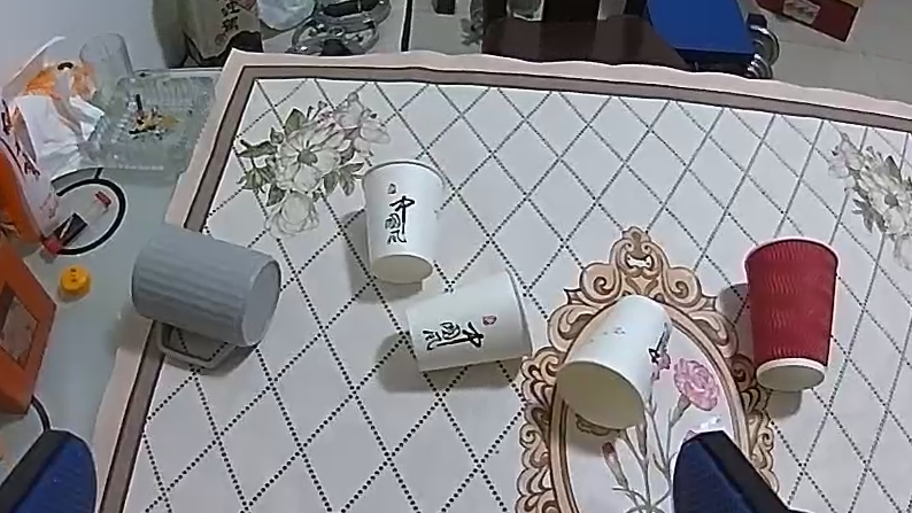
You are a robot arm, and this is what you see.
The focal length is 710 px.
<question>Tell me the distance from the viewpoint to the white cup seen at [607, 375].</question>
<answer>470 mm</answer>
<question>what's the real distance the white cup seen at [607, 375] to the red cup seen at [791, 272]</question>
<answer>187 mm</answer>
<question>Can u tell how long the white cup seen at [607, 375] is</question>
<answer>102 mm</answer>
